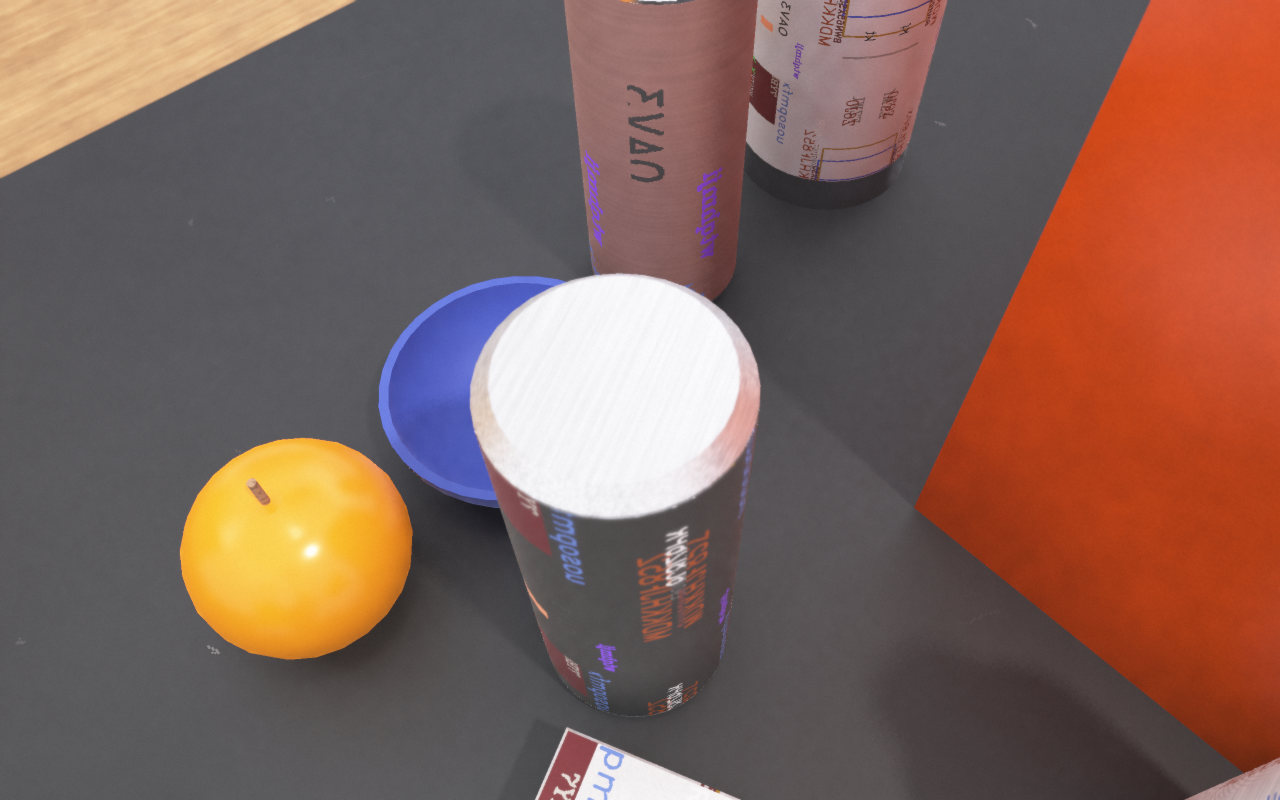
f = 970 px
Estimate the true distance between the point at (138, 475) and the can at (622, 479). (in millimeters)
The distance is about 226 mm.

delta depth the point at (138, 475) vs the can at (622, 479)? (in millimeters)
Looks like 157 mm.

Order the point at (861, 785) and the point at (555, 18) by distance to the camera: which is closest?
Pretty sure it's the point at (861, 785).

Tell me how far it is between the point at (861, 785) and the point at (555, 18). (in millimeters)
Somewhere around 346 mm.

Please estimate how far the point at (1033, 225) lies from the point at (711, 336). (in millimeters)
Straight line: 240 mm.

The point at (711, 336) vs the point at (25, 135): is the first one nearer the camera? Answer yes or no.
Yes.

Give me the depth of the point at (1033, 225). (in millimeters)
368 mm or so.

